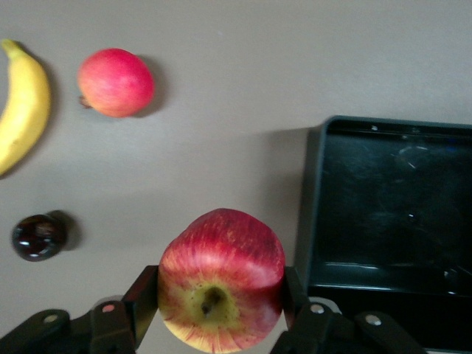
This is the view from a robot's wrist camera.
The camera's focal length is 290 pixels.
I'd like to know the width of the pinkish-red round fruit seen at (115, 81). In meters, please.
0.077 m

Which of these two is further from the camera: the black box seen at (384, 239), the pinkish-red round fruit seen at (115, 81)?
the black box

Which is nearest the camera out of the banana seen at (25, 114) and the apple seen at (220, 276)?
the apple

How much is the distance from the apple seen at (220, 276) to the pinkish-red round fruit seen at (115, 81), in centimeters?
25.2 cm

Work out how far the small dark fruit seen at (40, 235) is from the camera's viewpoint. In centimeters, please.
35.5 cm

